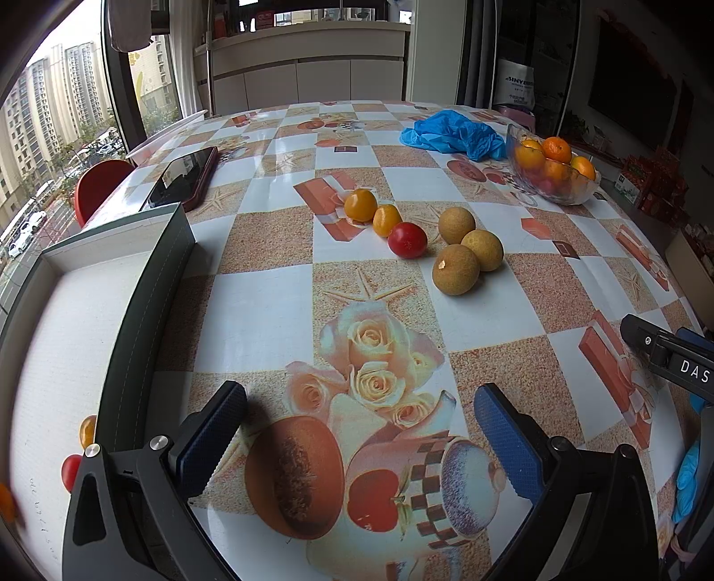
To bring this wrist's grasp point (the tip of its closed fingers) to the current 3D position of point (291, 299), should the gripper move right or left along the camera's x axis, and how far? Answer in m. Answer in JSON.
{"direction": "left", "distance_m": 0.037}

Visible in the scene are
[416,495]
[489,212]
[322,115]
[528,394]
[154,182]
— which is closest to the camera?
[416,495]

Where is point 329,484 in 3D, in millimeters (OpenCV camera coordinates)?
(-12, 70, 91)

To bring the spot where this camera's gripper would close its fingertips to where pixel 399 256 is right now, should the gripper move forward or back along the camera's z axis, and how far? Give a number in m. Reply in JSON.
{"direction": "forward", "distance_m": 0.032}

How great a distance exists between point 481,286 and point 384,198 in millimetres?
107

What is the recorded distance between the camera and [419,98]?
1137 millimetres

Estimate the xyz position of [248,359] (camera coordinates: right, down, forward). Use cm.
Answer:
(-5.4, 2.6, 12.3)

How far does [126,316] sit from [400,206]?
194mm

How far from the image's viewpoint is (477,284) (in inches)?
6.04

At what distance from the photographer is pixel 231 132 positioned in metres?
0.359

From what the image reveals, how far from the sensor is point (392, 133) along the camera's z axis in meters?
0.319

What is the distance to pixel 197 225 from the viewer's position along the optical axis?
191mm

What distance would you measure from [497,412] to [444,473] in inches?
1.35

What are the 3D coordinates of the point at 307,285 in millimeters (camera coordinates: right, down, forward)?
(-29, -11, 151)

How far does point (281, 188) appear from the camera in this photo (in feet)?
0.725

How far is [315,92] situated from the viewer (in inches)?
45.26

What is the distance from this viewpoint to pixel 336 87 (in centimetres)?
114.1

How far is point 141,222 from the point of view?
15.1 cm

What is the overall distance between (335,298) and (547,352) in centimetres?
12.2

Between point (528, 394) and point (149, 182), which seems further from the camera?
point (149, 182)

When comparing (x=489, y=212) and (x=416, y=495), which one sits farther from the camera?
(x=489, y=212)

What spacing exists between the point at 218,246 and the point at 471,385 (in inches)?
7.10

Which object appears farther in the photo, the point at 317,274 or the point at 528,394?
the point at 317,274

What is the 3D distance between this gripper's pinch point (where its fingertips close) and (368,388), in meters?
0.014

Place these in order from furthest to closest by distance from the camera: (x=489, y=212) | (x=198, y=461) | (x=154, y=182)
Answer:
(x=154, y=182) > (x=489, y=212) > (x=198, y=461)

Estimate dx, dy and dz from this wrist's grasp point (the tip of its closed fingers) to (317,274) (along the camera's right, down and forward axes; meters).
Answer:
(-0.024, -0.053, 0.026)

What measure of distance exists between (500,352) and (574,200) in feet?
0.736
